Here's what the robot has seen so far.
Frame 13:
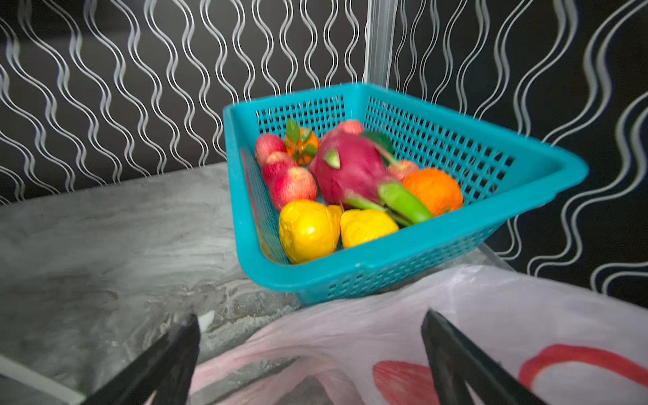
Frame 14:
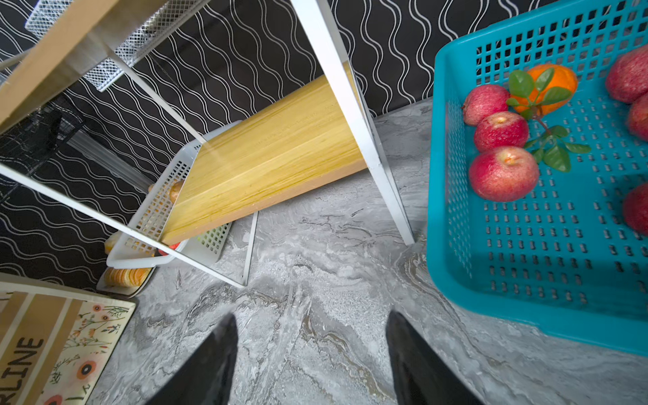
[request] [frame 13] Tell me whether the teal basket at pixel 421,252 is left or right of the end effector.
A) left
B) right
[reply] B
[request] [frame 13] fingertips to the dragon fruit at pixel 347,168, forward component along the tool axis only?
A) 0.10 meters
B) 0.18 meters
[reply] B
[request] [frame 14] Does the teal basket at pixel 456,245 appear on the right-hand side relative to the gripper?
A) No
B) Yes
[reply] B
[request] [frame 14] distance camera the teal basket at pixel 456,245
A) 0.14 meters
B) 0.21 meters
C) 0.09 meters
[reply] B
